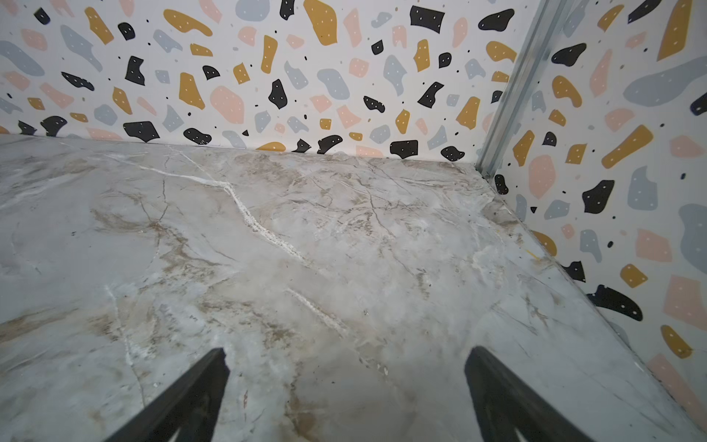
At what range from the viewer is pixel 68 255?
241mm

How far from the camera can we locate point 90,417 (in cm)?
15.2

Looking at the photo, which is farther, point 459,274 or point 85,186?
point 85,186

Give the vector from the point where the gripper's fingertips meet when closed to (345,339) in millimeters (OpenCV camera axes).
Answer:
(-1, 41, 106)

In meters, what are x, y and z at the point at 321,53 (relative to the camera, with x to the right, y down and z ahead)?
(-0.042, -0.250, 0.401)

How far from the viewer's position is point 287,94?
1.424 feet

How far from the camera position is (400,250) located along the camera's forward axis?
0.921ft

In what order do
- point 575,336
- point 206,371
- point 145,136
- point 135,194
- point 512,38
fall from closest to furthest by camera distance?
point 206,371
point 575,336
point 135,194
point 512,38
point 145,136

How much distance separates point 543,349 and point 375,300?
142 mm

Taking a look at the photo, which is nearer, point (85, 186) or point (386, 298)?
point (386, 298)

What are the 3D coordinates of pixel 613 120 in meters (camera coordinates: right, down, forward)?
(0.314, -0.108, 0.293)

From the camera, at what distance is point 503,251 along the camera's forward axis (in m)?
0.294

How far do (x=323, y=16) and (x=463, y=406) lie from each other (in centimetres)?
46.9

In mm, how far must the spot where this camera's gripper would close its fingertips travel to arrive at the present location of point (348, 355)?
108

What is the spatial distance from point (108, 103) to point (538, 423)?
644mm

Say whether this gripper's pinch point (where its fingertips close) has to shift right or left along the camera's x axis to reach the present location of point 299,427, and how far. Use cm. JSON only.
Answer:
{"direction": "left", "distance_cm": 2.9}

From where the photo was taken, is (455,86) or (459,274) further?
(455,86)

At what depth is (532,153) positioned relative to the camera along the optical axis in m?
0.403

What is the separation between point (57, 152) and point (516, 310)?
65.1cm

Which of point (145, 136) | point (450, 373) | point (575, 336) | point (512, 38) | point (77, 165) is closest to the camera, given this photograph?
point (450, 373)

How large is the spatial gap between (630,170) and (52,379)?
54.2 cm

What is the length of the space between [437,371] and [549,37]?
46.4 centimetres

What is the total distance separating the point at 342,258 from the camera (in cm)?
26.5

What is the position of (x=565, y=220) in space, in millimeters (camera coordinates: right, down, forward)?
(302, 3, 343)

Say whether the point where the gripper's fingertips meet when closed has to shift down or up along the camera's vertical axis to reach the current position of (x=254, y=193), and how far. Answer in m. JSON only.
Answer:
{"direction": "up", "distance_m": 0.082}

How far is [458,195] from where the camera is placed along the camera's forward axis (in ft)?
1.245

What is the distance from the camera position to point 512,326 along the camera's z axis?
0.722 feet
